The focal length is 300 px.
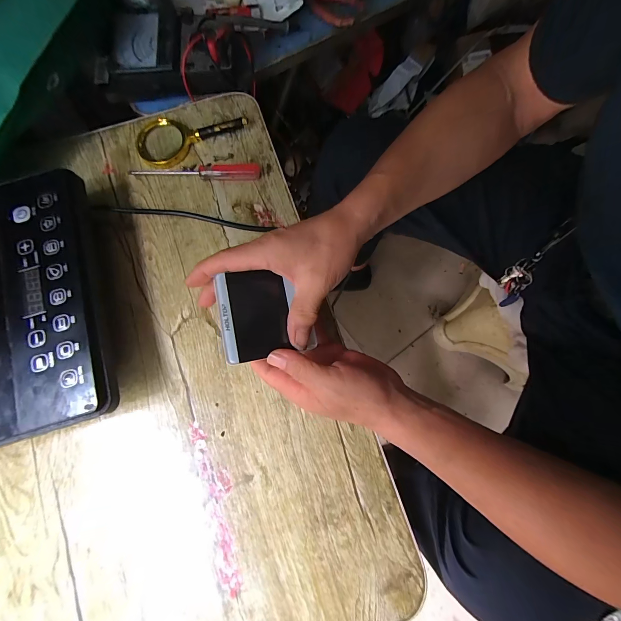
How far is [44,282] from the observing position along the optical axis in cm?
30.8

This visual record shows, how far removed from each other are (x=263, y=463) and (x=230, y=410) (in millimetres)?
68

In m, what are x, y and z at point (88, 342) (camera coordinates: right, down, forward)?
(-0.221, 0.032, 0.299)

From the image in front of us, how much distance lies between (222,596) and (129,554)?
0.107 meters

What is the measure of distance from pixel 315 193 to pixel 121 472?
0.741m

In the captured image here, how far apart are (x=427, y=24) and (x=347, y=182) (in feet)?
1.463

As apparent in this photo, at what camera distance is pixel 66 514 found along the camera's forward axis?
324 mm

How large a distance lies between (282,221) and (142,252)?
0.603 ft

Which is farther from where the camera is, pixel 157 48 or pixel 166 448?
pixel 157 48

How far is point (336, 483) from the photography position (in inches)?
12.78

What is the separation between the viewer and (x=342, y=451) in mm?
332

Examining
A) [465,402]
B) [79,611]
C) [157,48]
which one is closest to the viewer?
[79,611]

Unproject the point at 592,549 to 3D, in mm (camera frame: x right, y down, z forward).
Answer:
(208, 176, 221)

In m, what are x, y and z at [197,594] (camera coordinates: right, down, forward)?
(-0.117, 0.293, 0.310)

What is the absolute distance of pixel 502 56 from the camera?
0.990ft

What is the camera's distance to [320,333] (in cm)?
33.2

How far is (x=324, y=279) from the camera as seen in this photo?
10.49 inches

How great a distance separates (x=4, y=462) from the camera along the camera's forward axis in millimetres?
333

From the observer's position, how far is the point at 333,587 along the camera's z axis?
0.304m

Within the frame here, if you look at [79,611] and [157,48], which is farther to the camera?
[157,48]

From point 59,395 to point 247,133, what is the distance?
1.255 feet

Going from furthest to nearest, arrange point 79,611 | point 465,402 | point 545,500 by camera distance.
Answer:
point 465,402
point 79,611
point 545,500
